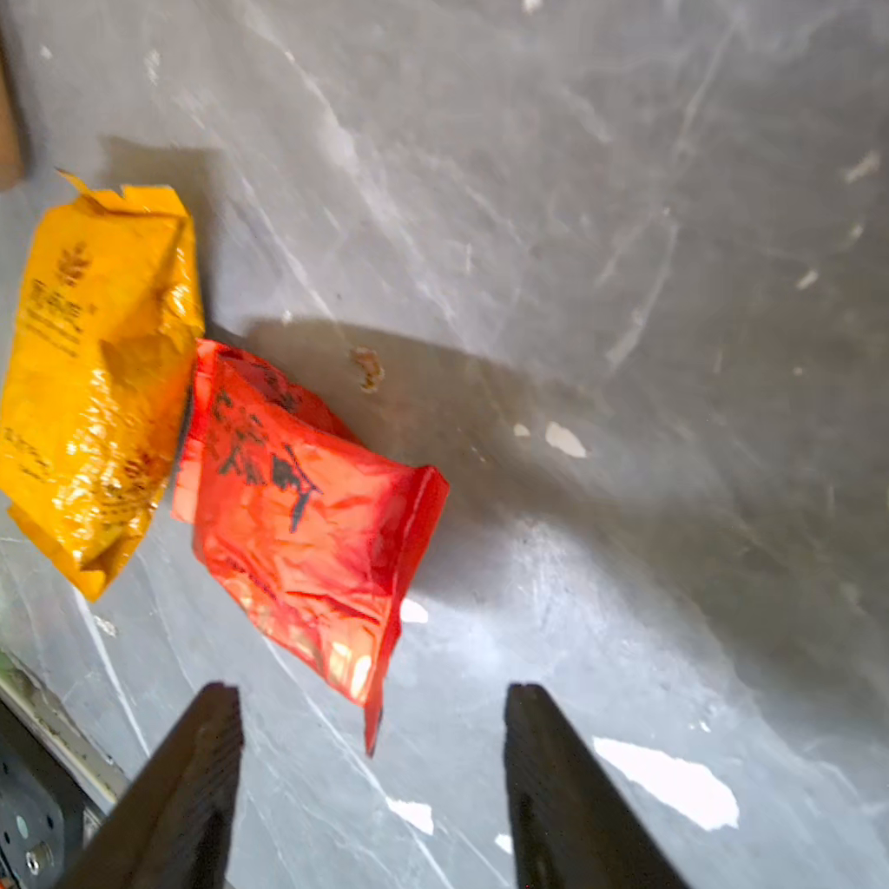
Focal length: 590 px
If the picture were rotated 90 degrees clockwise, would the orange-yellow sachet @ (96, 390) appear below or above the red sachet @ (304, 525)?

Above

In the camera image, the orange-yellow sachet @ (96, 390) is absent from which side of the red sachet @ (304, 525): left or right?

Right

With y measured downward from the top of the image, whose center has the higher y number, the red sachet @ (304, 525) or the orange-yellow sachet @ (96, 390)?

The red sachet

